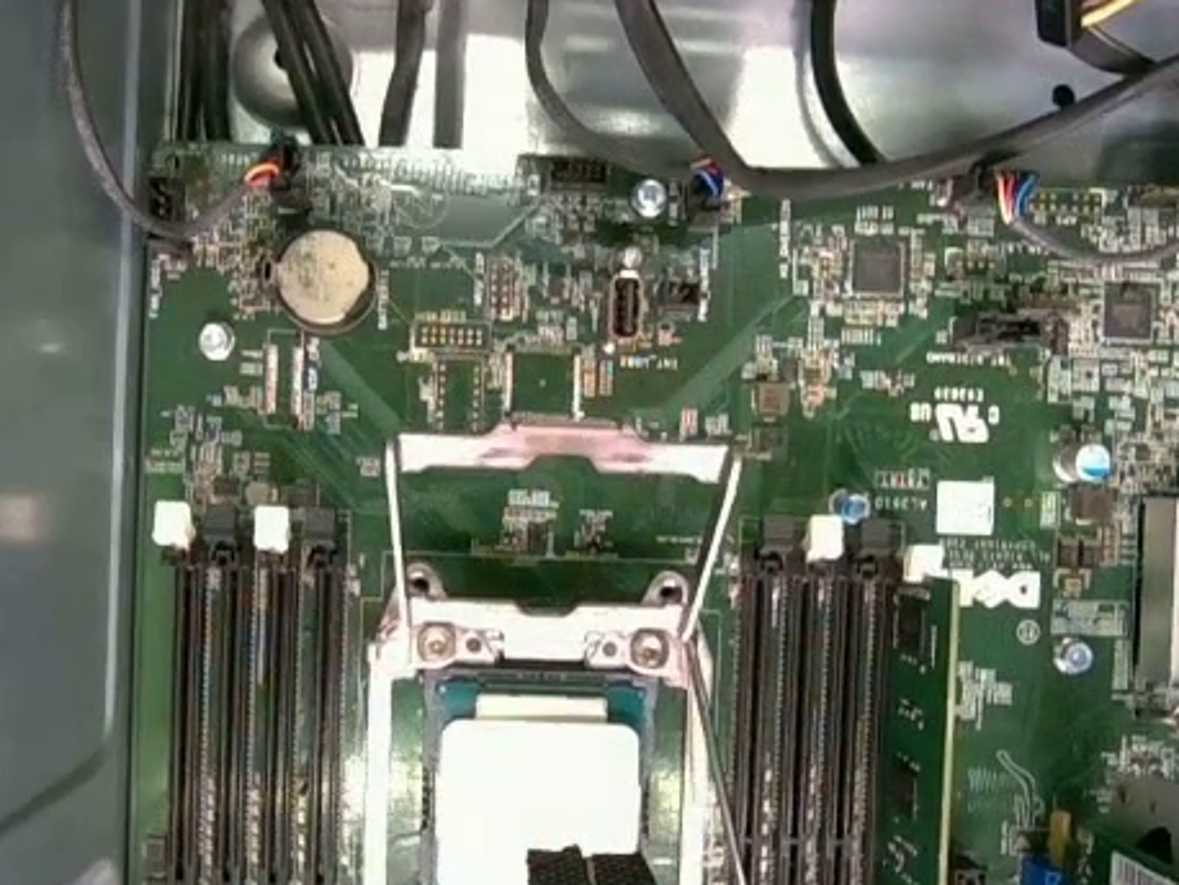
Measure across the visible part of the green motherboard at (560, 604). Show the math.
Actual size ≈ 22.5 cm
Edge pixels: (137, 604), (1139, 604)
Size in the image = 1139 - 137 = 1002 px
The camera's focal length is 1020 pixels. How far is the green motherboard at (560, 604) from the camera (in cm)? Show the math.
Distance = focal length · actual size / size in the image = 1020 · 22.5 / 1002 = 22.9 cm
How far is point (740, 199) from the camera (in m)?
0.227
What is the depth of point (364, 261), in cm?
22.0
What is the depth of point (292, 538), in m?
0.214
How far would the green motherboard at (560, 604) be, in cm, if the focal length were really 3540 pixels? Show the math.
Distance = focal length · actual size / size in the image = 3540 · 22.5 / 1002 = 79.5 cm
